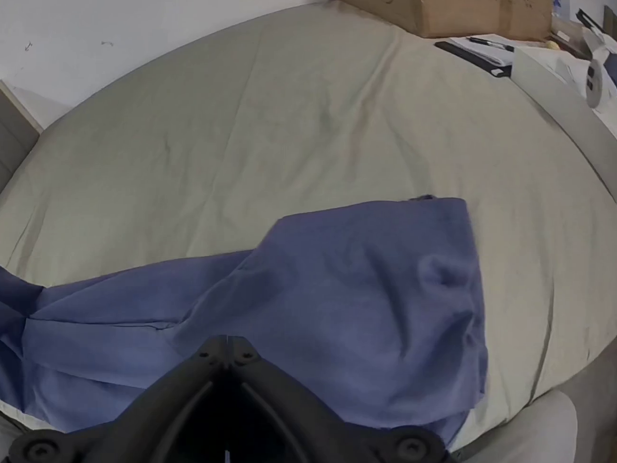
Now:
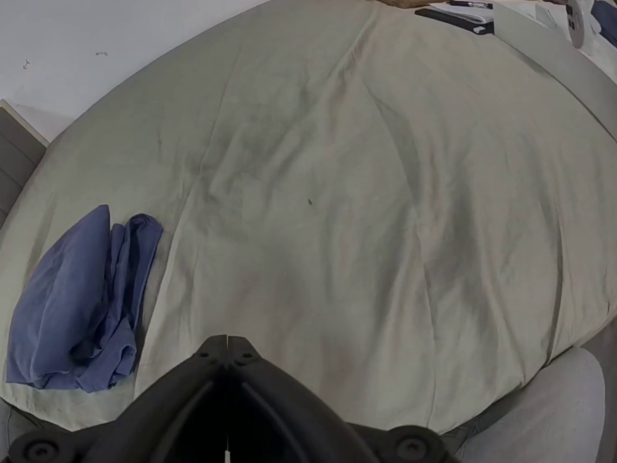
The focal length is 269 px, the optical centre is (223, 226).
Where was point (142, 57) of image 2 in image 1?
[147, 52]
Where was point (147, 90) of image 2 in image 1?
[153, 89]
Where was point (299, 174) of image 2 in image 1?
[319, 207]
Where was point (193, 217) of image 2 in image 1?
[206, 238]
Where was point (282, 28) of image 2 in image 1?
[299, 42]
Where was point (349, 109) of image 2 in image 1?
[370, 142]
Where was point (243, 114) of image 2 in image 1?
[259, 132]
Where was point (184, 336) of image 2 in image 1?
hidden
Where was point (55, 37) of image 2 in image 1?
[61, 22]
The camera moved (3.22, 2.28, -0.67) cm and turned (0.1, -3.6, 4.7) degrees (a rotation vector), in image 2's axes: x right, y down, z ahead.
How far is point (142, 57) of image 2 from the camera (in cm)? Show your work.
Same point in image 1: (147, 52)
Lens distortion: too large to triangulate
Estimated depth ≈ 96.9 cm
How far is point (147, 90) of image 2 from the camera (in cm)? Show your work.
Same point in image 1: (153, 89)
Lens distortion: too large to triangulate
Estimated depth ≈ 66.9 cm
